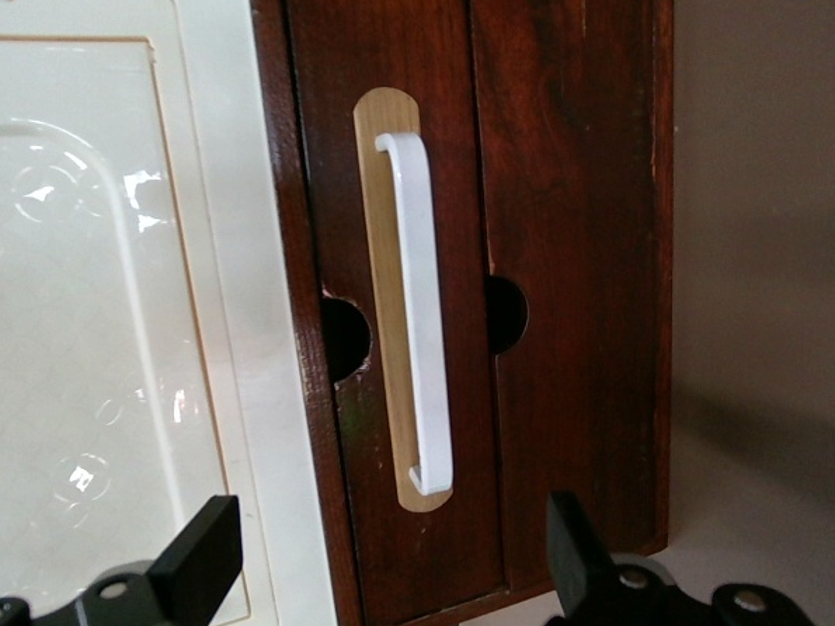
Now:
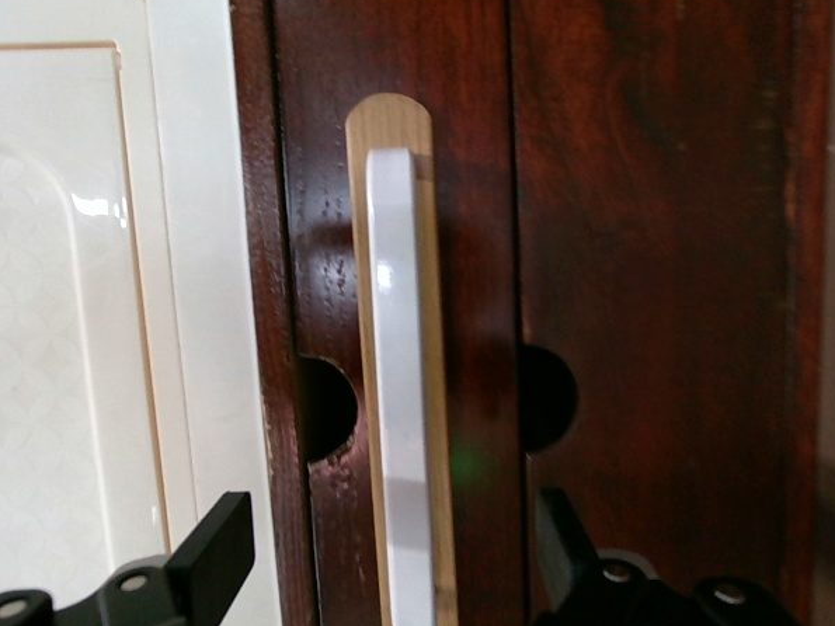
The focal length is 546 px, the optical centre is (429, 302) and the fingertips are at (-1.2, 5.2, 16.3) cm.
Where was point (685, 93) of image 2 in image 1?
[589, 90]
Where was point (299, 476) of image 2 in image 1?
[329, 393]
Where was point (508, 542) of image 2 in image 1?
[484, 422]
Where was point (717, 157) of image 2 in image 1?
[610, 135]
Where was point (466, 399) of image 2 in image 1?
[449, 318]
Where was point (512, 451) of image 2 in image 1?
[484, 354]
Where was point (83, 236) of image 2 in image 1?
[128, 208]
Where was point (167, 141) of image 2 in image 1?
[202, 125]
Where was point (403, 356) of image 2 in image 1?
[424, 291]
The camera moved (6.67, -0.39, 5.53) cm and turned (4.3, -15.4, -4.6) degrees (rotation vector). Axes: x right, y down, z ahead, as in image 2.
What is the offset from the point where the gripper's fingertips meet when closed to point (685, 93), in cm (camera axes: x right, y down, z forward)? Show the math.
Match in image 1: (589, 90)
Lens distortion: small
With the camera's turn undone = (589, 90) rotated by (-4.3, 15.4, 4.6) degrees = (777, 133)
Shift in x = 777 - 685 = 92 px
Pixels from centre = 777 - 429 = 348 px
Depth = (focal length * move right - pixels from centre * move ahead) / shift = (546 * 6.67 - 348 * 5.53) / 92 = (3641.82 - 1924.44) / 92 = 1717.38 / 92 = 18.7 cm
Right of the camera = (x - centre x) * depth / focal length = (685 - 429) * 18.7 / 546 = 8.8 cm
Down from the camera = (y - centre y) * depth / focal length = (93 - 302) * 18.7 / 546 = -7.2 cm
Offset = (right, down, depth) - fingertips = (8.8, -7.2, 18.7) - (-1.2, 5.2, 16.3) = (10.0, -12.4, 2.4) cm
If I closed now, would that point be between the fingertips? no
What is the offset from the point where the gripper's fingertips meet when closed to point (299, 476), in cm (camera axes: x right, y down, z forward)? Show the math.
Match in image 1: (329, 393)
Lens distortion: small
With the camera's turn undone = (329, 393) rotated by (-4.3, 15.4, 4.6) degrees = (468, 432)
Shift in x = 468 - 299 = 169 px
Pixels from centre = 468 - 429 = 39 px
Depth = (focal length * move right - pixels from centre * move ahead) / shift = (546 * 6.67 - 39 * 5.53) / 169 = (3641.82 - 215.67) / 169 = 3426.15 / 169 = 20.3 cm
Right of the camera = (x - centre x) * depth / focal length = (299 - 429) * 20.3 / 546 = -4.8 cm
Down from the camera = (y - centre y) * depth / focal length = (476 - 302) * 20.3 / 546 = 6.5 cm
Offset = (right, down, depth) - fingertips = (-4.8, 6.5, 20.3) - (-1.2, 5.2, 16.3) = (-3.6, 1.3, 4.0) cm
If I closed now, would that point be between the fingertips? no
